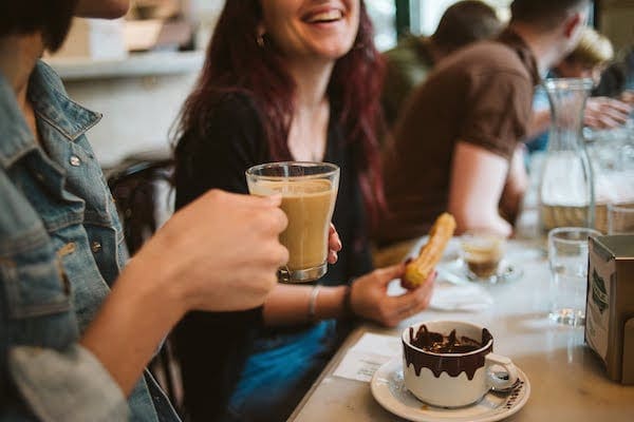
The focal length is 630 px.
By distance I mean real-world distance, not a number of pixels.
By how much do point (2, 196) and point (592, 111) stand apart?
82.2 inches

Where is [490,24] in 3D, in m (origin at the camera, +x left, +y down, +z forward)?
(-0.94, -1.01, 3.39)

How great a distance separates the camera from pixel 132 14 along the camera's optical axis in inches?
132

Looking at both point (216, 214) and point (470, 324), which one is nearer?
point (216, 214)

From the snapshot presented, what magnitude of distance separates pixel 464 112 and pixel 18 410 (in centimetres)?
168

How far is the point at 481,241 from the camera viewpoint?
1442mm

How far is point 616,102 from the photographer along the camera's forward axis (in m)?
2.29

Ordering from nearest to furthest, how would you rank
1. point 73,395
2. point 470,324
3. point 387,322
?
point 73,395 < point 470,324 < point 387,322

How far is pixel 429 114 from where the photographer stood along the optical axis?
84.9 inches

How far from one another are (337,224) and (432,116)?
0.69 m

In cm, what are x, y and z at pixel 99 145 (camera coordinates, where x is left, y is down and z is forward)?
(105, -32, 302)

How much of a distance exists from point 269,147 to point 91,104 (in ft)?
6.07

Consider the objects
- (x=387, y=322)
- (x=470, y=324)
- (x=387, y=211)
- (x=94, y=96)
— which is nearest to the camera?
(x=470, y=324)

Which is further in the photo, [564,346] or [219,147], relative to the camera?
[219,147]

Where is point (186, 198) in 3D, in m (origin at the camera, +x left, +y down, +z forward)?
(0.29, -0.03, 1.38)

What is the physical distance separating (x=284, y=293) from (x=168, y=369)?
0.41 metres

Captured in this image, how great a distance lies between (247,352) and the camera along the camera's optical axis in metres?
1.36

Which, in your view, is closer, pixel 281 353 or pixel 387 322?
pixel 387 322

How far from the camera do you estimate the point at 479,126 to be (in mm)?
1904

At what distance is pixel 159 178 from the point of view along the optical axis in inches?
63.9

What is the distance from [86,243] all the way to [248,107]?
677mm

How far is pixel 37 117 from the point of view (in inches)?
32.1

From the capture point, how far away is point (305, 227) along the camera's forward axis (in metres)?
0.85
